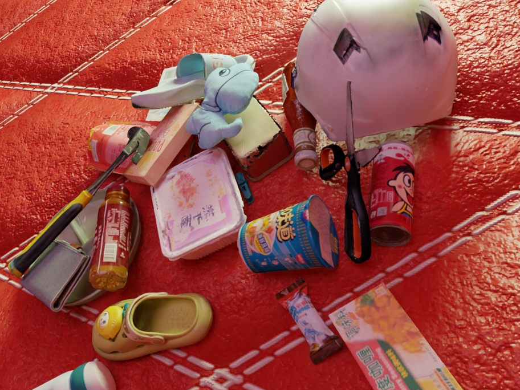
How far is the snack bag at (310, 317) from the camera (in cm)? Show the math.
Opposite edges: (286, 287), (329, 356)
Actual size ~ 10.1 cm
Apparent size = sqrt((329 - 286)**2 + (356 - 287)**2) = 81 px
Focal length ~ 520 px
Distance from the camera = focal length * actual size / apparent size = 520 * 10.1 / 81 = 64.8 cm
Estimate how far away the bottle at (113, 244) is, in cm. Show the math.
Opposite edges: (119, 185), (106, 291)
Actual size ~ 16.9 cm
Apparent size = sqrt((119 - 106)**2 + (291 - 185)**2) = 107 px
Distance from the camera = focal length * actual size / apparent size = 520 * 16.9 / 107 = 82.1 cm
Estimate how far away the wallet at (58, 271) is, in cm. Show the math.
Opposite edges: (80, 248), (40, 300)
Actual size ~ 10.7 cm
Apparent size = sqrt((80 - 40)**2 + (300 - 248)**2) = 66 px
Distance from the camera = focal length * actual size / apparent size = 520 * 10.7 / 66 = 84.3 cm
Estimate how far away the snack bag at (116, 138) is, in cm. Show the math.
Opposite edges: (90, 131), (177, 131)
Actual size ~ 16.1 cm
Apparent size = 177 - 90 = 87 px
Distance from the camera = focal length * actual size / apparent size = 520 * 16.1 / 87 = 96.2 cm
